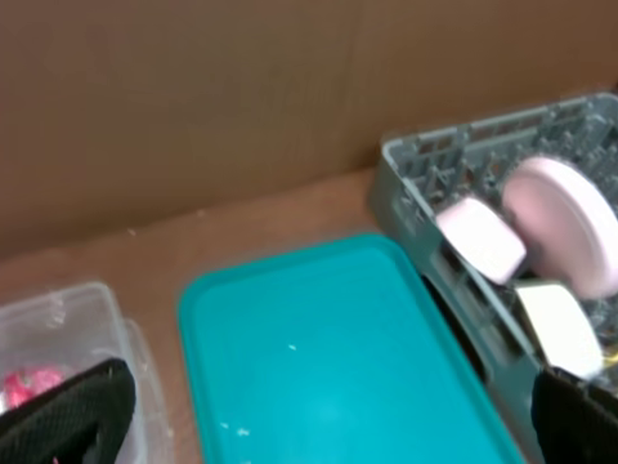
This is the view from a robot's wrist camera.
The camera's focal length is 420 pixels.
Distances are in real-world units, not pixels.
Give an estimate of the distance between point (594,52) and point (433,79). 0.331m
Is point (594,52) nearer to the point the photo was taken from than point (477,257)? no
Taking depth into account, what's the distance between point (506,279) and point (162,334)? 0.409m
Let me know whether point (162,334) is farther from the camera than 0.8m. no
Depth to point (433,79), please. 0.590m
